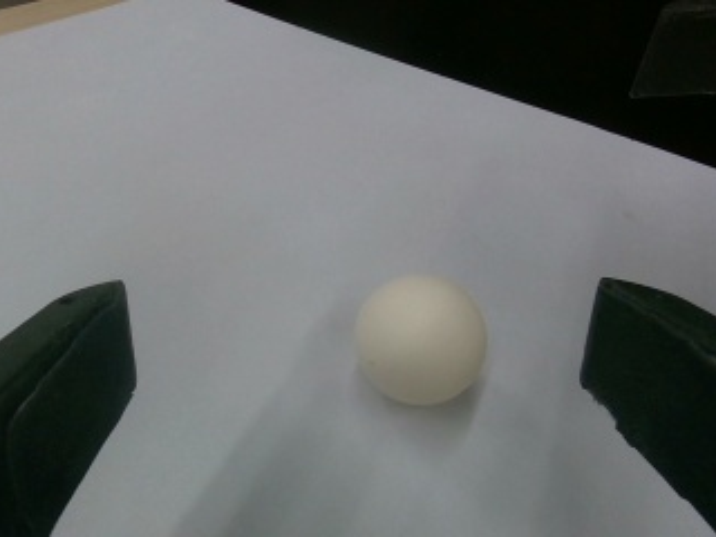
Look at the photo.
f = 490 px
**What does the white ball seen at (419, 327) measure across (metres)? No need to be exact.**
0.04

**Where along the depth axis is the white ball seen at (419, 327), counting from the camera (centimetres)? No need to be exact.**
14

